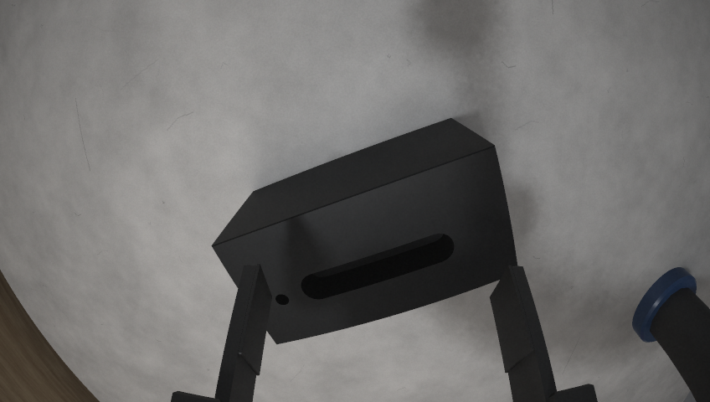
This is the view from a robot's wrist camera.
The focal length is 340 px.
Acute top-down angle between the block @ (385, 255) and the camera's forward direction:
67°
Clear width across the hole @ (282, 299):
0.7 centimeters
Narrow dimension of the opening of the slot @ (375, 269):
1.5 centimeters
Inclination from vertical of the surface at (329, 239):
90°
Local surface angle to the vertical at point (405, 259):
0°
